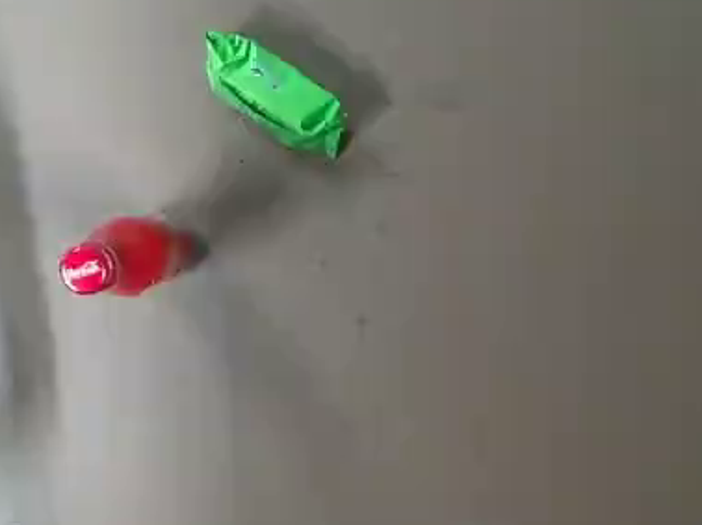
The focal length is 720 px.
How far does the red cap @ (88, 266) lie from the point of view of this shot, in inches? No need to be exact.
It's about 15 in away.
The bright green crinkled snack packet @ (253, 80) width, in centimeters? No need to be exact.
I'd say 5 cm.
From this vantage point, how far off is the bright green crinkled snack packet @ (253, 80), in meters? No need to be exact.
Roughly 0.50 m from the viewpoint.
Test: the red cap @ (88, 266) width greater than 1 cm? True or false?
true
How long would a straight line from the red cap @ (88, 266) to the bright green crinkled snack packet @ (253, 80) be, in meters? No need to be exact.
Roughly 0.19 m.
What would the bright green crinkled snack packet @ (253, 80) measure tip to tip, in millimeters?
115 mm.
